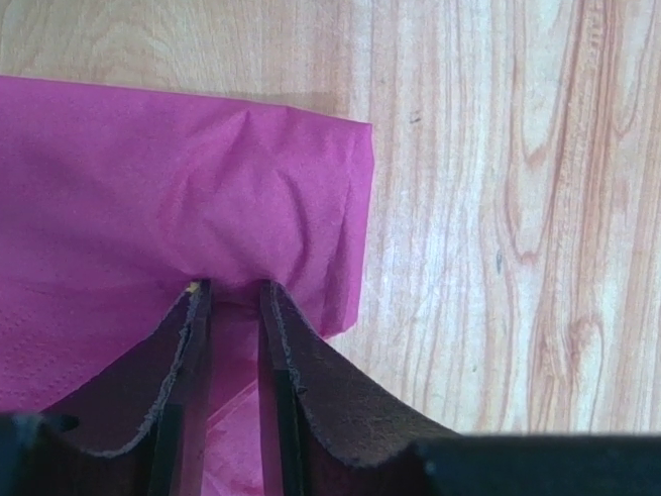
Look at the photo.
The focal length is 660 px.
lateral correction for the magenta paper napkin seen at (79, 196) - Left
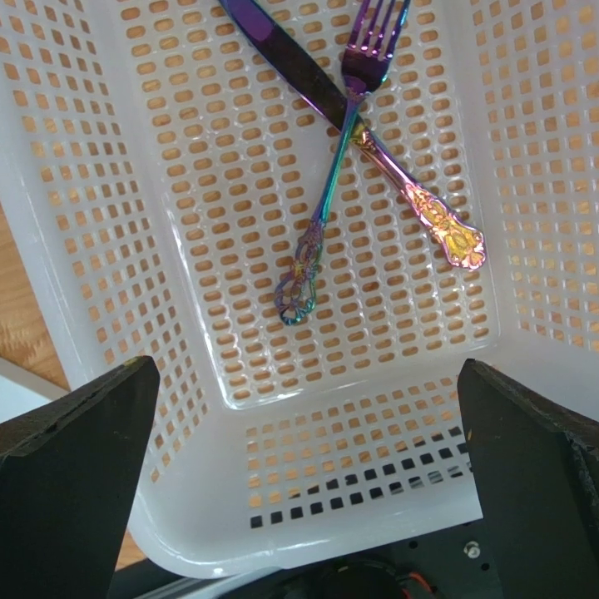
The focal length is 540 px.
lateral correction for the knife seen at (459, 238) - Right
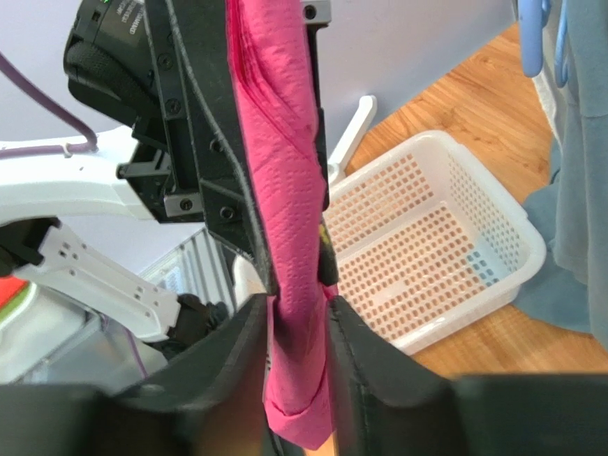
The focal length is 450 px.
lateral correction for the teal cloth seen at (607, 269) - Right
